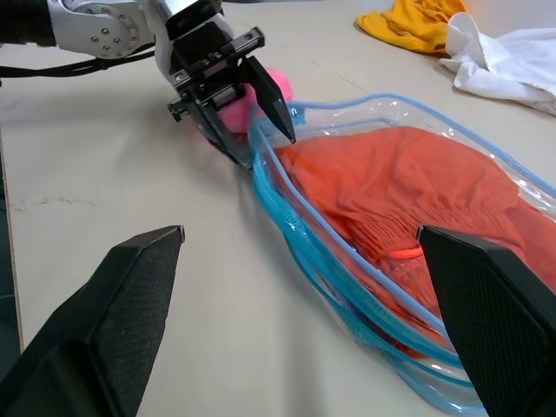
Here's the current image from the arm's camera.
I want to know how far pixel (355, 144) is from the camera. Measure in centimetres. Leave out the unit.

29.6

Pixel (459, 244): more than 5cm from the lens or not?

yes

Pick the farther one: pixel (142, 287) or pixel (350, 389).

pixel (350, 389)

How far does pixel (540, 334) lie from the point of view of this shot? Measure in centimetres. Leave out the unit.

5.7

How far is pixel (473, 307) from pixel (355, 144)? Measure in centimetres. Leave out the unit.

23.6

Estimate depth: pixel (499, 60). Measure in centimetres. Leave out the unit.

50.9

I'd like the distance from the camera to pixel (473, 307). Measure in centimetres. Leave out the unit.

7.4

